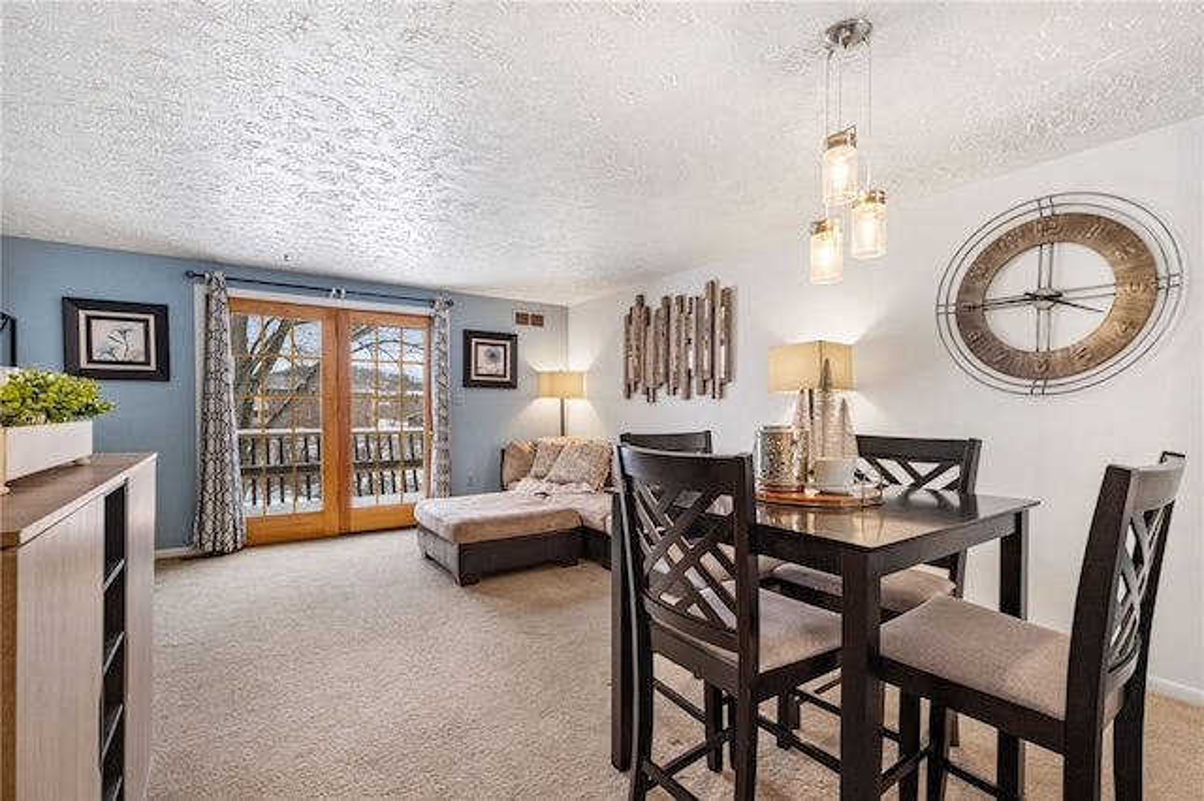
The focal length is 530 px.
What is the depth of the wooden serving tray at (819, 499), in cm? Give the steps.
Opposite edges: (757, 500), (882, 495)
Actual span ~ 38.7 cm
Span in the image = sqrt((882 - 757)**2 + (500 - 495)**2) = 125 px
Depth = focal length * actual span / span in the image = 530 * 38.7 / 125 = 164.1 cm
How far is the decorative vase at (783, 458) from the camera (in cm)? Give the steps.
Opposite edges: (780, 425), (780, 491)
Actual span ~ 22.1 cm
Span in the image = 491 - 425 = 66 px
Depth = focal length * actual span / span in the image = 530 * 22.1 / 66 = 177.5 cm
